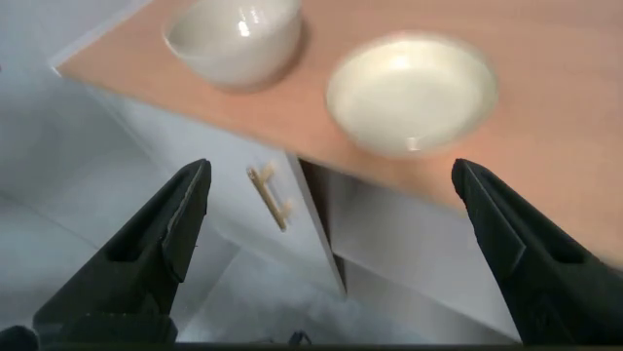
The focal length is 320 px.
From the camera, how far is the spot at [217, 159]? Answer in centimetres. 52.5
Is the spot at [165, 171] farther from the camera than the spot at [485, 159], or is it the other way around? spot at [165, 171]
Work out how far the spot at [260, 175] is from the camera's viewpoint. Answer in centimetres. 48.3
